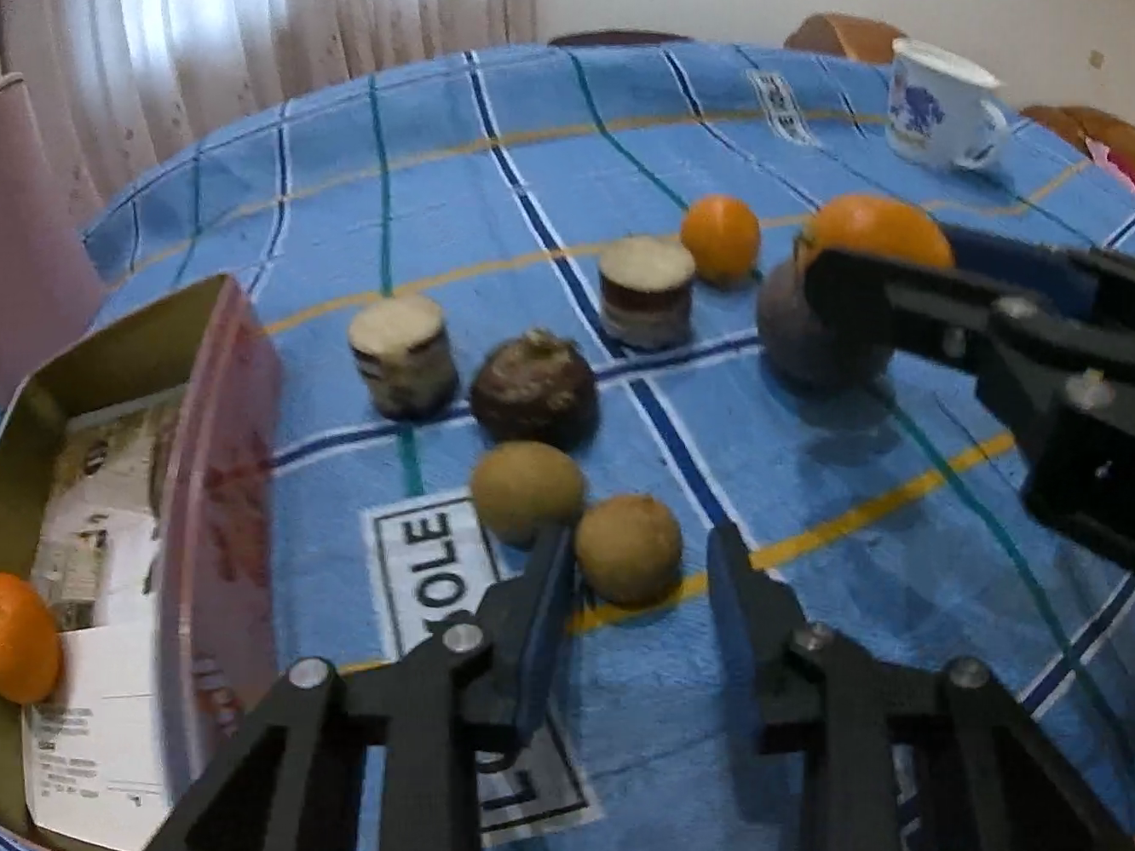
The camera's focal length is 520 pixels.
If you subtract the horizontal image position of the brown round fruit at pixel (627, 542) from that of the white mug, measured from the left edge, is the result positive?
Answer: Yes
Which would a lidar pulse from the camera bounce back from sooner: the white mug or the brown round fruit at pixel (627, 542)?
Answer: The brown round fruit
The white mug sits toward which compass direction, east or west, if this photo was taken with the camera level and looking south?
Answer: West
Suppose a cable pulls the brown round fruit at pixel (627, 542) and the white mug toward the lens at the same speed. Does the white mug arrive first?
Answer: No
